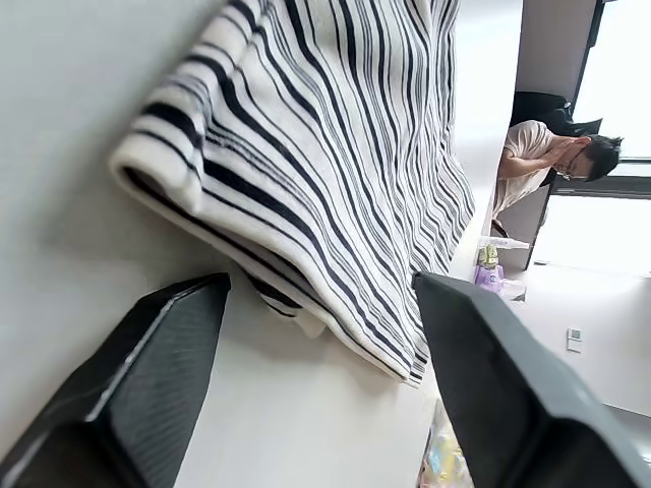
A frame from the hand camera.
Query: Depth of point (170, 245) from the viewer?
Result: That's 7.9 cm.
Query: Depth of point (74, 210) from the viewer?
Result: That's 6.5 cm.
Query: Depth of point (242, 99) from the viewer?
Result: That's 7.1 cm.
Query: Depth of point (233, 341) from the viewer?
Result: That's 9.8 cm.
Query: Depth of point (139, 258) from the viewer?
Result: That's 7.5 cm.
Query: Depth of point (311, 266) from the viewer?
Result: That's 9.0 cm.
